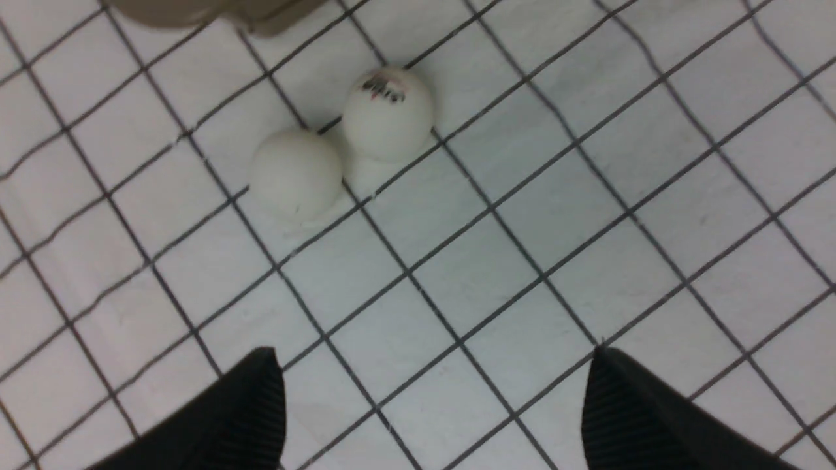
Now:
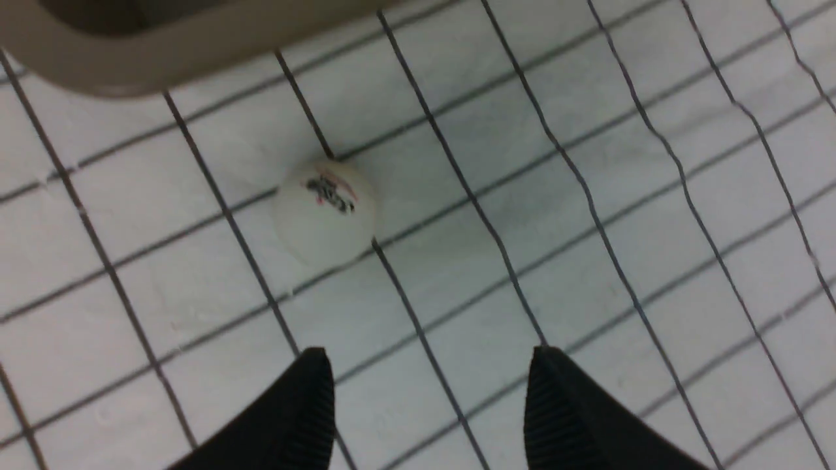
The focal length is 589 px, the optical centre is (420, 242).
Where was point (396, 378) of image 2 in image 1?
[479, 251]
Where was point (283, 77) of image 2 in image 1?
[344, 15]
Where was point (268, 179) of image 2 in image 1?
[338, 100]
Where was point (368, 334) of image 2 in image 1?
[447, 217]
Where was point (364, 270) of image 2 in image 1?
[432, 161]
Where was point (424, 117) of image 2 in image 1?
[472, 18]
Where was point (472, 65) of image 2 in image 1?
out of view
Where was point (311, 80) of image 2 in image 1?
[363, 12]
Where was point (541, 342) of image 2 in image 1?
[616, 198]
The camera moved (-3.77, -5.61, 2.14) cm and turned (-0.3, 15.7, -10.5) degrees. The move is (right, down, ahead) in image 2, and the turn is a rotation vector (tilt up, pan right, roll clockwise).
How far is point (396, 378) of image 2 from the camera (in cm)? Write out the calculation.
Match in image 1: (479, 251)
Lens distortion: small
With the camera's turn undone = (479, 251) rotated by (0.3, -15.7, 10.5) degrees = (315, 244)
Parallax in y = 244 - 378 = -134 px
Pixels from centre = 244 - 242 = 2 px
Depth = (focal length * move down - pixels from centre * move ahead) / parallax = (589 * (-5.61) - 2 * 2.14) / (-134) = (-3304.29 - 4.28) / (-134) = -3308.57 / (-134) = 24.7 cm
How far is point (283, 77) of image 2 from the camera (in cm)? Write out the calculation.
Match in image 1: (344, 15)
Lens distortion: small
With the camera's turn undone = (344, 15) rotated by (0.3, -15.7, 10.5) degrees = (218, -30)
Parallax in y = -30 - 77 = -107 px
Pixels from centre = -30 - 242 = -272 px
Depth = (focal length * move down - pixels from centre * move ahead) / parallax = (589 * (-5.61) - (-272) * 2.14) / (-107) = (-3304.29 - (-582.08)) / (-107) = -2722.21 / (-107) = 25.4 cm
